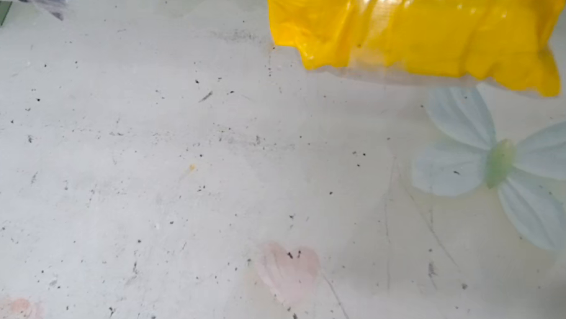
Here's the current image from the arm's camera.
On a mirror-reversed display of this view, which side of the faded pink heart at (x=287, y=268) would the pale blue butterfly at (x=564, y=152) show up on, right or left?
Left
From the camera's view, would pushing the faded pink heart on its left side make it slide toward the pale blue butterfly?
Yes
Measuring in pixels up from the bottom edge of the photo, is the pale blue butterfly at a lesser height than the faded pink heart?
No
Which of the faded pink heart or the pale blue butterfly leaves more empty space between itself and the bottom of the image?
The pale blue butterfly
